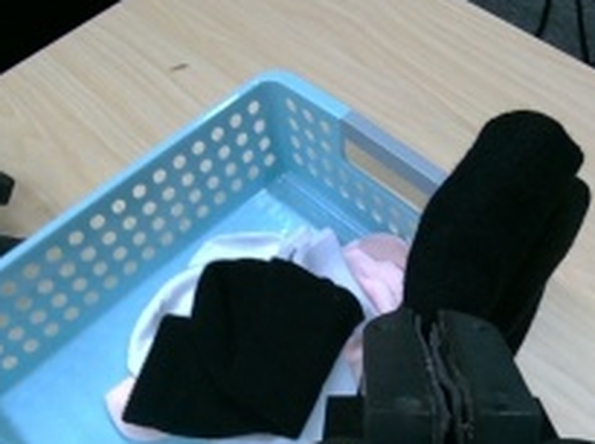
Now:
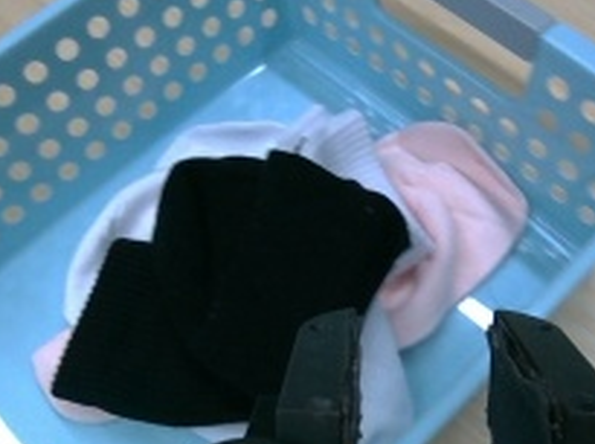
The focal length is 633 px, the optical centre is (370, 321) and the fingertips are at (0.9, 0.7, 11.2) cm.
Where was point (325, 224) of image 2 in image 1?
[309, 306]
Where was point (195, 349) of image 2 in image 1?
[226, 386]
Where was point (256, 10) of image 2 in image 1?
[261, 156]
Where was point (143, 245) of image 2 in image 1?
[184, 318]
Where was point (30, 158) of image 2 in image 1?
[107, 259]
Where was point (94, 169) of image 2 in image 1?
[146, 266]
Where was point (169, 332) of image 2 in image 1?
[205, 376]
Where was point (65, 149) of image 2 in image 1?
[129, 253]
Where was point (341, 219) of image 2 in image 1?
[319, 303]
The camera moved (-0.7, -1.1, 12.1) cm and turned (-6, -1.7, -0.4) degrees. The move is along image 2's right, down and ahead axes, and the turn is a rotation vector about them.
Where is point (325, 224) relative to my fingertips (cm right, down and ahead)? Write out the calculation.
Same point in image 1: (309, 306)
Lens distortion: small
Corrected for the turn = (309, 306) rotated by (6, 1.7, 0.4) degrees = (328, 239)
Parallax in y = 239 - 224 = 15 px
Pixels from centre = 239 - 321 = -82 px
Depth = (focal length · move down - pixels from centre · move ahead) / parallax = (633 · (-1.1) - (-82) · 12.1) / 15 = (-696.3 - (-992.2)) / 15 = 295.9 / 15 = 19.7 cm
Right of the camera = (x - centre x) · depth / focal length = (325 - 370) · 19.7 / 633 = -1.4 cm
Down from the camera = (y - centre y) · depth / focal length = (224 - 321) · 19.7 / 633 = -3.0 cm
From the fingertips = (right, down, depth) - fingertips = (-1.4, -3.0, 19.7) - (0.9, 0.7, 11.2) = (-2.3, -3.7, 8.5) cm
Between the fingers? no
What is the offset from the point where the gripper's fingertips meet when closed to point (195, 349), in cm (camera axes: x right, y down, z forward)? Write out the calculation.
Same point in image 1: (226, 386)
Lens distortion: small
Corrected for the turn = (226, 386) rotated by (6, 1.7, 0.4) degrees = (246, 318)
Parallax in x = 246 - 195 = 51 px
Pixels from centre = 246 - 370 = -124 px
Depth = (focal length · move right - pixels from centre · move ahead) / parallax = (633 · (-0.7) - (-124) · 12.1) / 51 = (-443.1 - (-1500.4)) / 51 = 1057.3 / 51 = 20.7 cm
Right of the camera = (x - centre x) · depth / focal length = (195 - 370) · 20.7 / 633 = -5.7 cm
Down from the camera = (y - centre y) · depth / focal length = (349 - 321) · 20.7 / 633 = 0.9 cm
From the fingertips = (right, down, depth) - fingertips = (-5.7, 0.9, 20.7) - (0.9, 0.7, 11.2) = (-6.6, 0.2, 9.5) cm
Between the fingers? no
